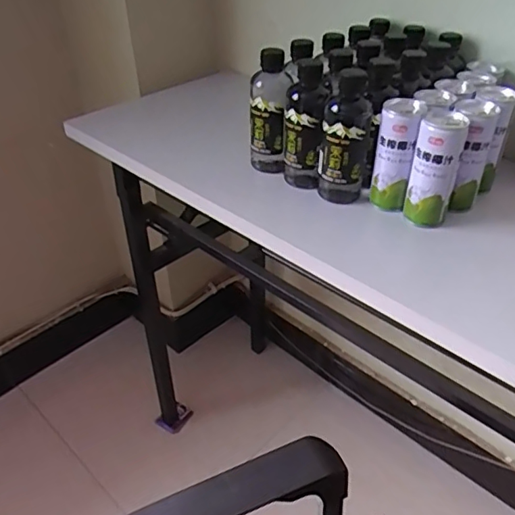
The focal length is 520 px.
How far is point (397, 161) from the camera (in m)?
0.649
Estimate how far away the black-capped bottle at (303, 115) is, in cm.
70.3
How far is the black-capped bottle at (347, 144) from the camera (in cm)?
67.1
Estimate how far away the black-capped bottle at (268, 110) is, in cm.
74.0
